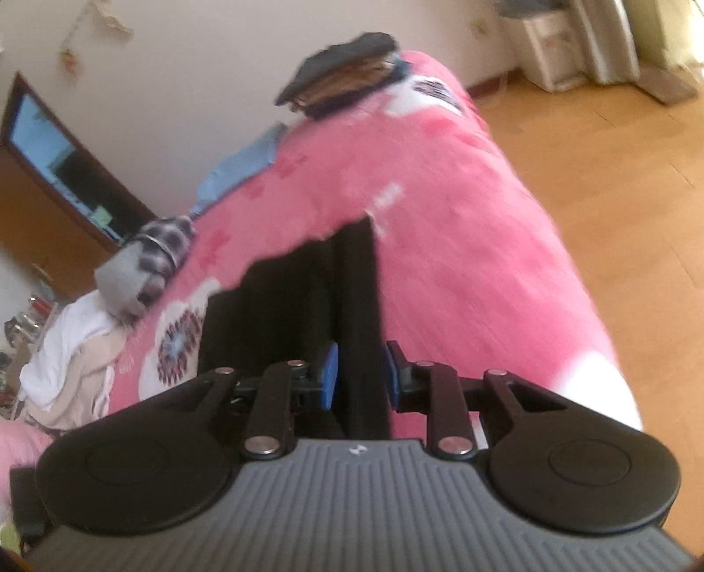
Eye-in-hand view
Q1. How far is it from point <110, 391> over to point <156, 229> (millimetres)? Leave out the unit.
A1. 363

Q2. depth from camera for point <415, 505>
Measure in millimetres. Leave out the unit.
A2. 42

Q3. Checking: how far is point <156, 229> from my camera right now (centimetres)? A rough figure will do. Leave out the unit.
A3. 60

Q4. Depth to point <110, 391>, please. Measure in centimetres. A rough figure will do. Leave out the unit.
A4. 51

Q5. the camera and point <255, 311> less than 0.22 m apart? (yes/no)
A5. No.

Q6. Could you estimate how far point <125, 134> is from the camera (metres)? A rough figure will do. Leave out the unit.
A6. 1.48

